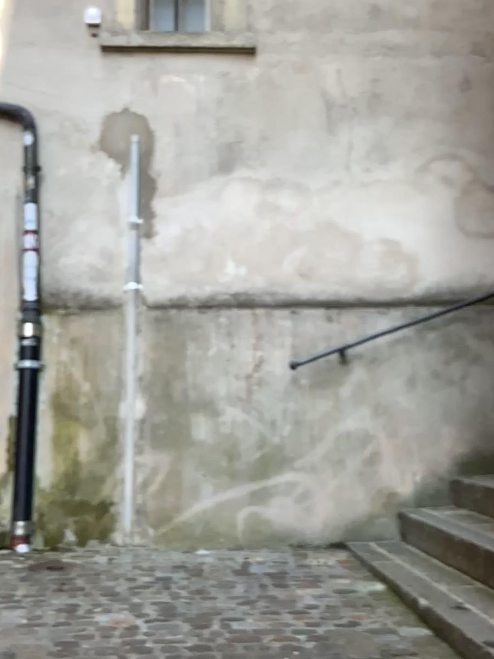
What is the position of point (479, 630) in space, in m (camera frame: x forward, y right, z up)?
(2.78, 0.73, -0.95)

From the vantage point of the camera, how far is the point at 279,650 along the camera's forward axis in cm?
280

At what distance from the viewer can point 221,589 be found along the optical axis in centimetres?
358

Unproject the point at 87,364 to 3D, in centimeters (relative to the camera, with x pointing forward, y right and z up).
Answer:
(483, -88, -19)

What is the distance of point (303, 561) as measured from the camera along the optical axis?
4.13 meters

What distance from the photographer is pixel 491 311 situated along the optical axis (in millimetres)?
4963

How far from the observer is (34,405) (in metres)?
4.78

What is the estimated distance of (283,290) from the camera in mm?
4948

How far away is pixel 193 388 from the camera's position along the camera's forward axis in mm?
4818

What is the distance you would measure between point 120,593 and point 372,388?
1.93m

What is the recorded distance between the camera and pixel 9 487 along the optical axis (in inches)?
183

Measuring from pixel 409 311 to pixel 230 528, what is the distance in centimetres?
155

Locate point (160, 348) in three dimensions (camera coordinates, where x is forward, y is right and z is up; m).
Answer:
(4.86, -0.48, -0.10)

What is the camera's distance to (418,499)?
464 cm
